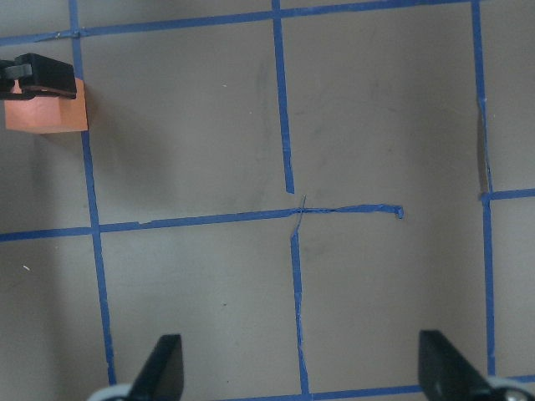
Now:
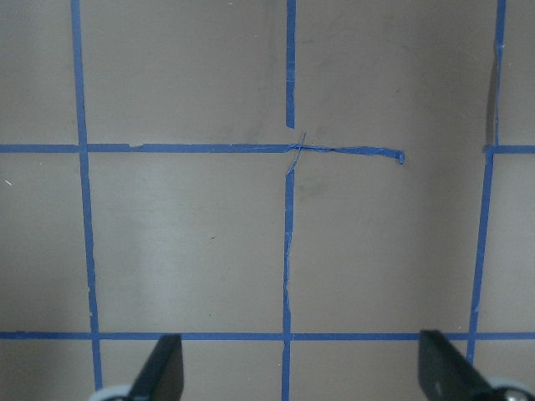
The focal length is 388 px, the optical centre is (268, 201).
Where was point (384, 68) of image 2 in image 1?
[375, 131]
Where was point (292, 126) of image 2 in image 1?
[292, 191]
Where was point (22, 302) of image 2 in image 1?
[44, 383]
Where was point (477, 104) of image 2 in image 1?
[468, 155]
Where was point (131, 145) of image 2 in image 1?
[141, 223]
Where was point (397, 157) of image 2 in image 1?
[396, 212]
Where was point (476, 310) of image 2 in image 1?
[492, 355]
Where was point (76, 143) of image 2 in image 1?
[89, 225]
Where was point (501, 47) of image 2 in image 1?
[484, 100]
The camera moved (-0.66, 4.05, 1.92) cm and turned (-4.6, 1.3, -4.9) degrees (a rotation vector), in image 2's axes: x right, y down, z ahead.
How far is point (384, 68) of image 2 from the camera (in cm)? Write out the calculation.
Match in image 1: (375, 131)
Lens distortion: small
With the camera's turn undone = (375, 131) rotated by (4.6, -1.3, 4.9) degrees = (374, 108)
Parallax in y = 108 - 68 = 40 px
Pixels from centre = 108 - 201 = -93 px
Depth = (focal length × move down - pixels from centre × move ahead) / parallax = (388 × 4.05 - (-93) × 1.92) / 40 = (1571.4 - (-178.56)) / 40 = 1749.96 / 40 = 43.7 cm
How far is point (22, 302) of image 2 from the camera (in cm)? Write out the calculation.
Match in image 1: (44, 383)
Lens distortion: small
With the camera's turn undone = (44, 383) rotated by (4.6, -1.3, 4.9) degrees = (26, 329)
Parallax in y = 329 - 302 = 27 px
Pixels from centre = 329 - 201 = 128 px
Depth = (focal length × move down - pixels from centre × move ahead) / parallax = (388 × 4.05 - 128 × 1.92) / 27 = (1571.4 - 245.76) / 27 = 1325.64 / 27 = 49.1 cm
